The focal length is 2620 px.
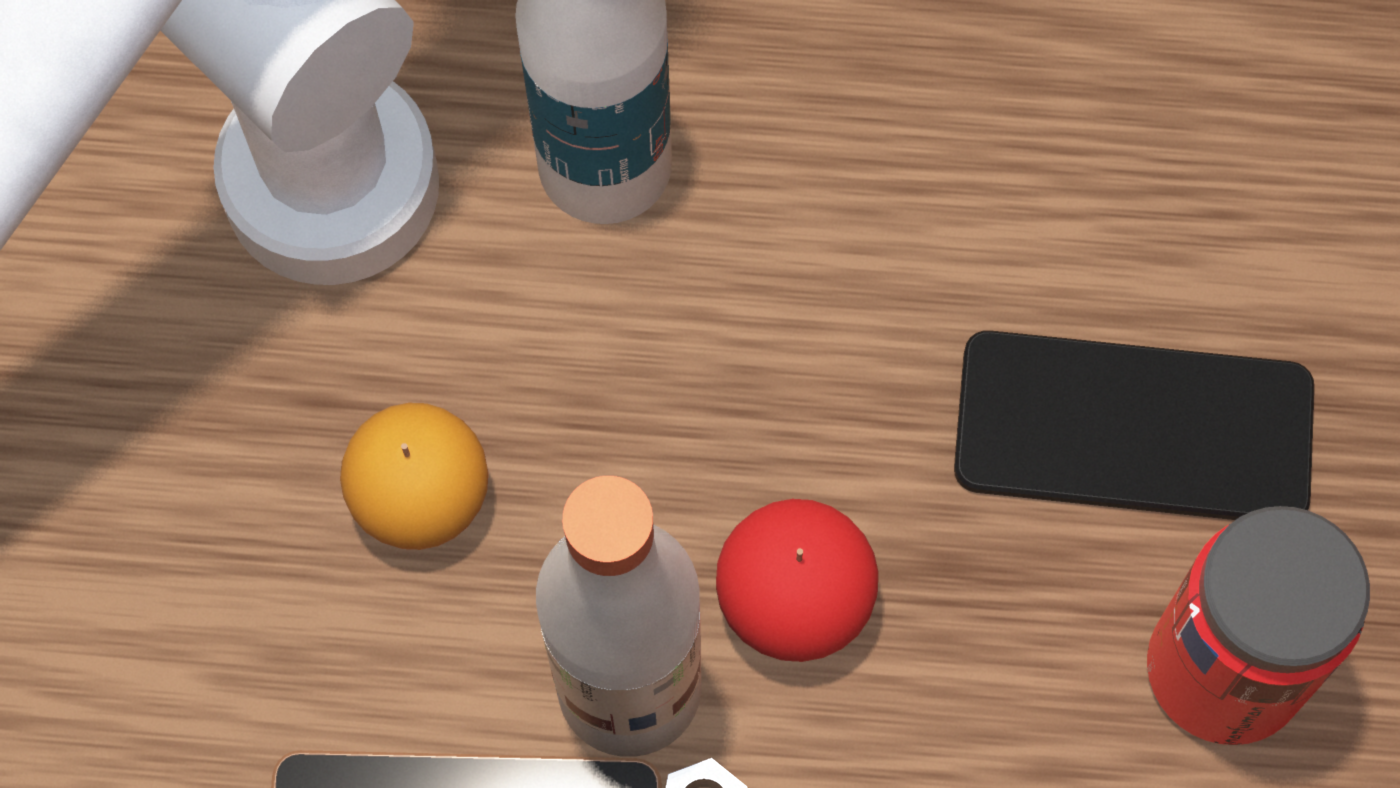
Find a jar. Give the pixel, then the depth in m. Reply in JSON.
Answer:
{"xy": [1258, 625], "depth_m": 0.964}

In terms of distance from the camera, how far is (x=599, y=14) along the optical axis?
3.300 feet

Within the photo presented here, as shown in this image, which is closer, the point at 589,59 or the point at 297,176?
the point at 589,59

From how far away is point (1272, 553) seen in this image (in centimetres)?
97.4

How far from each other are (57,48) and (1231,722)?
517mm

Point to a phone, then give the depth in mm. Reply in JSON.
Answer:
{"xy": [1133, 426], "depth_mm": 1118}

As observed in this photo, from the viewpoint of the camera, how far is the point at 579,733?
1073 millimetres

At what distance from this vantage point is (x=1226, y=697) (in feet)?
3.32

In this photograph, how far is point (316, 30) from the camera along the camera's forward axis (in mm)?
974

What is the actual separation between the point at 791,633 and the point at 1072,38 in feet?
1.06

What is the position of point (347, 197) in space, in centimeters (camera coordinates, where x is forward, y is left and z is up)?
(111.7, 15.0, 8.4)

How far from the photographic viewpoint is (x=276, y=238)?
44.16 inches

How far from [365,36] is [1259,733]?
449mm

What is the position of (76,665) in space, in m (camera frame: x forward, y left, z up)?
(1.094, 0.260, -0.113)

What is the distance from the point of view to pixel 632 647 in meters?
0.94

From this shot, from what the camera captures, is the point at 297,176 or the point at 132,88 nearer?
the point at 297,176

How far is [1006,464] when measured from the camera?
111.3 cm

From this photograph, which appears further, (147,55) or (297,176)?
(147,55)

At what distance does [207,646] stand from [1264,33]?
0.54 m
